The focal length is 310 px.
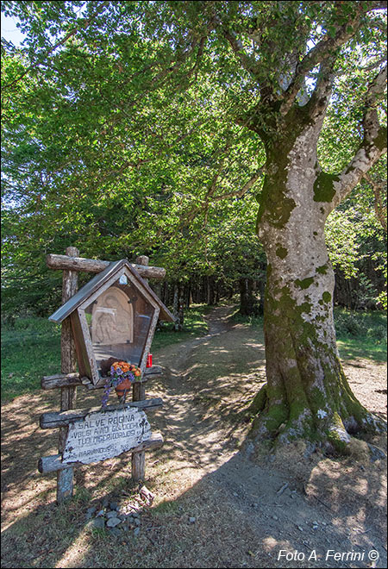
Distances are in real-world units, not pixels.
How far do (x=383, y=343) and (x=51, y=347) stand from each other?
15.7 metres

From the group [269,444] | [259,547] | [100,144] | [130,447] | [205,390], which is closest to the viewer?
[259,547]

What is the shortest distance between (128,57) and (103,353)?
484 cm

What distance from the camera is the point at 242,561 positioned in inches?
120

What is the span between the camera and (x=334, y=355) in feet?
17.8

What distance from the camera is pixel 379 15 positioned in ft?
17.0

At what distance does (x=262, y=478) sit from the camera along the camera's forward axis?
174 inches

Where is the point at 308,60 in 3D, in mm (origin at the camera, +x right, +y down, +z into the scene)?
(1905, -3730, 5176)

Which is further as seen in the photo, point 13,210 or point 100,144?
point 13,210

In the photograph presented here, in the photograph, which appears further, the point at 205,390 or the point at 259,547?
the point at 205,390

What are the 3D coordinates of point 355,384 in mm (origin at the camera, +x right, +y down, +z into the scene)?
(4386, 2702, 8422)

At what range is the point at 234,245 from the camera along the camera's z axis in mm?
14633

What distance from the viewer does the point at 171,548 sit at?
3.21m

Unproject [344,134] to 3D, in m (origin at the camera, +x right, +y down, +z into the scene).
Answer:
(4.37, -4.35, 9.02)

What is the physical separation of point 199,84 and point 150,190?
3.19m

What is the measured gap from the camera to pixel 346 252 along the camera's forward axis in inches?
461

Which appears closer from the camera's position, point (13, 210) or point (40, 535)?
point (40, 535)

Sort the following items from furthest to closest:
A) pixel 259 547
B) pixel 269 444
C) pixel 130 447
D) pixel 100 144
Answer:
1. pixel 100 144
2. pixel 269 444
3. pixel 130 447
4. pixel 259 547

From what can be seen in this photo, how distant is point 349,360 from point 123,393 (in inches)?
389

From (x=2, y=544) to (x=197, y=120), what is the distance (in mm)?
8456

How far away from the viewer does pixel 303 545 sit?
3260 mm

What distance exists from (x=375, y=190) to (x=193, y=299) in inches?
1344

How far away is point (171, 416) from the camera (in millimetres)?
7156
